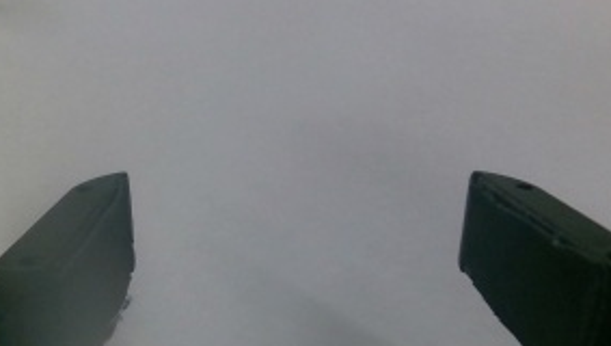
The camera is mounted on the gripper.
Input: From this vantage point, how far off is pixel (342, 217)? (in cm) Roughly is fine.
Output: I'd say 17 centimetres.
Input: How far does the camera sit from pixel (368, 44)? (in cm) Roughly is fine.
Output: Somewhere near 23 centimetres.
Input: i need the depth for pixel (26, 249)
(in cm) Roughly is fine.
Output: It's 6 centimetres away.
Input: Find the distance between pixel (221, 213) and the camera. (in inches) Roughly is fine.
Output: Estimated at 7 inches.
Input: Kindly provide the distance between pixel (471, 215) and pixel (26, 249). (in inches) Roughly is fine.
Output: roughly 3 inches
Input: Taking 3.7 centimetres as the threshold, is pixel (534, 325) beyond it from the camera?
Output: yep
